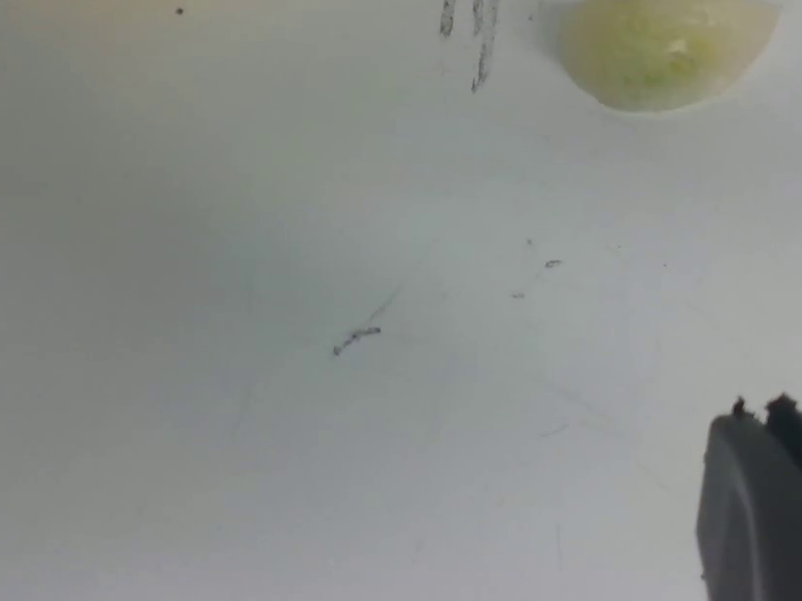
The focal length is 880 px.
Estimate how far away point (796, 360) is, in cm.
21.8
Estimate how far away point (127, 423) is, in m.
0.27
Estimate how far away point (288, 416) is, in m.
0.26
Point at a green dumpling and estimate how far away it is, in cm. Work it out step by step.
Position in the image: (663, 48)
Opposite edges: (557, 53), (762, 50)
Size in the image = sqrt((762 - 557)^2 + (53 - 50)^2) = 205 px
Physical size: about 5.4 cm
Depth = focal length * physical size / size in the image = 880 * 5.4 / 205 = 23.2 cm
